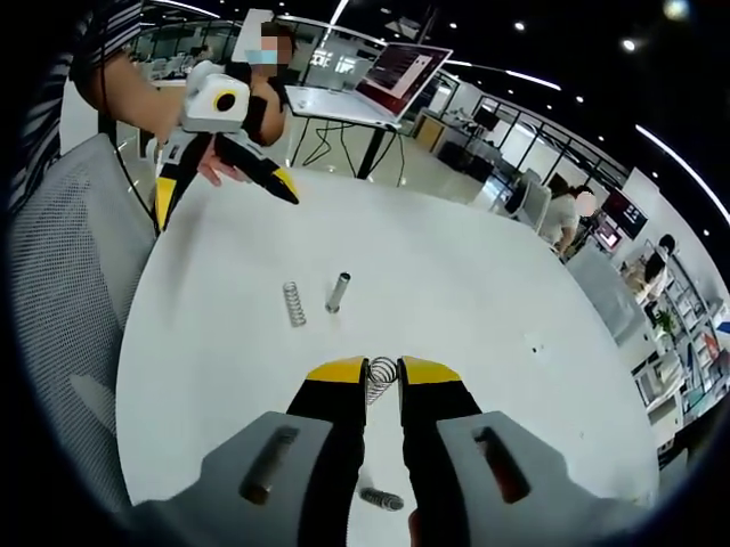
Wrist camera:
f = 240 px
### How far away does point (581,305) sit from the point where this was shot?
Around 69.7 cm

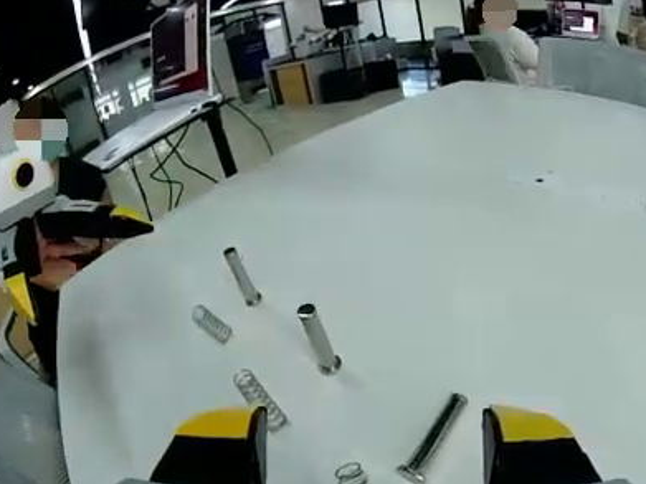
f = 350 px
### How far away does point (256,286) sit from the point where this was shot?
Around 35.5 cm

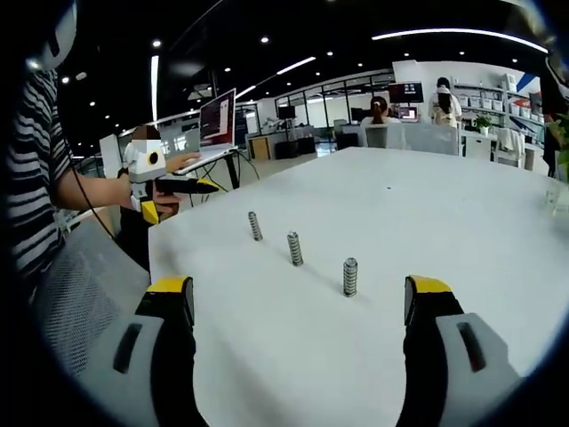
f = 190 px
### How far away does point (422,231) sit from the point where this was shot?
Around 30.5 cm

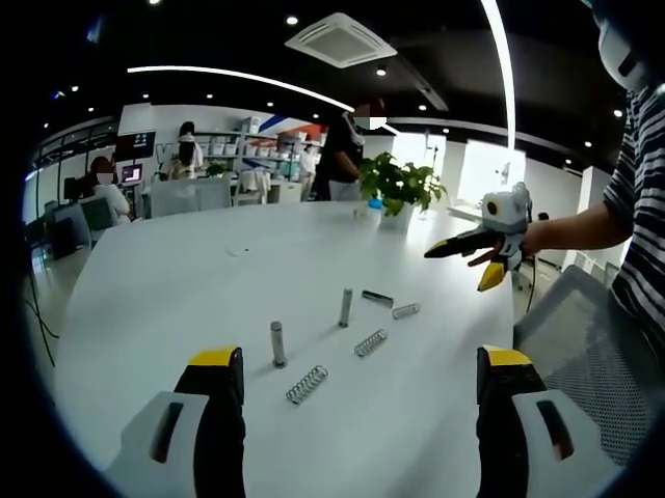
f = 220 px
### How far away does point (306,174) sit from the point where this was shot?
Around 425.8 cm

